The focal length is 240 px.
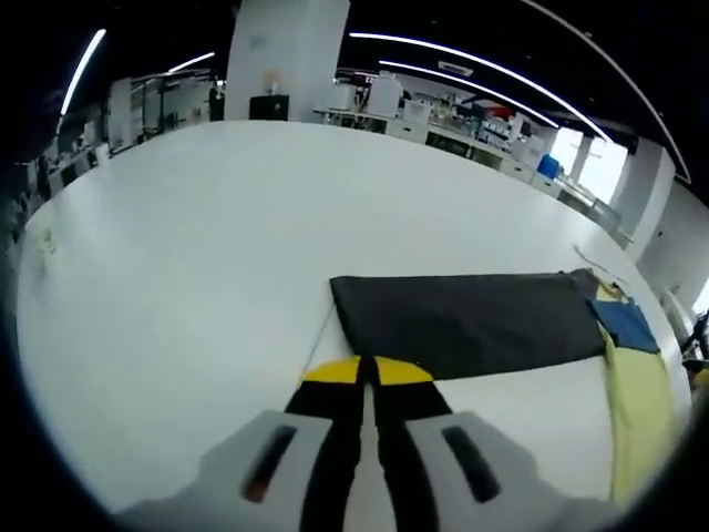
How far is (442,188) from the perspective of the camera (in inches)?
16.78

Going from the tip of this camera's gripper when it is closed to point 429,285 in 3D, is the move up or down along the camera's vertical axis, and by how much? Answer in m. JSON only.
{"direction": "up", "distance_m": 0.028}

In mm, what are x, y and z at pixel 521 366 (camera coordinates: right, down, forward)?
(124, 84, 140)

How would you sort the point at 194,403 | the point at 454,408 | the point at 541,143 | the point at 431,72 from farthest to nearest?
the point at 431,72, the point at 541,143, the point at 454,408, the point at 194,403

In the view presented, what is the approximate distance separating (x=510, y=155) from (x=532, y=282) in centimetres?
264.3

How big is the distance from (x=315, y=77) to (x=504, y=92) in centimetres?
552.2

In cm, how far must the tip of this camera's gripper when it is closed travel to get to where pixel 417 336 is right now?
4.9

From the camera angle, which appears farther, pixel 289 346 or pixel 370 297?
pixel 370 297

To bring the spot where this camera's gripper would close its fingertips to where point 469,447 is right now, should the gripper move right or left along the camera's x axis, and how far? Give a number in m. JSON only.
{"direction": "right", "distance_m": 0.032}

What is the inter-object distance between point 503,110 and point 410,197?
22.860 feet

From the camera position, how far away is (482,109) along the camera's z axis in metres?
4.760

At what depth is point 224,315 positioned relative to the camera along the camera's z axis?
14.0 centimetres

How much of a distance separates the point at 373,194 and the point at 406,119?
2.109m

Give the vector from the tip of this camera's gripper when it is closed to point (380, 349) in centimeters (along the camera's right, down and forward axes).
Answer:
(1.3, 0.7, 1.7)

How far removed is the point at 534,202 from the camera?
575 mm

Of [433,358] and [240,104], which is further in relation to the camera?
[240,104]

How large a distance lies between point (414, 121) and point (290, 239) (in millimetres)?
2270

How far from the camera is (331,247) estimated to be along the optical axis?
220mm

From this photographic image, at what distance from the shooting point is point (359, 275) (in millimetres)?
196

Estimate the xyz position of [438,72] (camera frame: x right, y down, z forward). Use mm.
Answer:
(1896, -4834, 4369)

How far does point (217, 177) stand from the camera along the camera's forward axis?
322 millimetres

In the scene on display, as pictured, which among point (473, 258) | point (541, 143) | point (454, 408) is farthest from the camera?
point (541, 143)

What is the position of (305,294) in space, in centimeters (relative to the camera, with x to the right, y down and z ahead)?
(-4.5, 2.6, 17.0)

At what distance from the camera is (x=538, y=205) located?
56.4 cm

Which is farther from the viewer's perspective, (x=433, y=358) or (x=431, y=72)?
(x=431, y=72)

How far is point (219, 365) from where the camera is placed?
0.112 metres

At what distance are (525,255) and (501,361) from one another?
0.689 feet
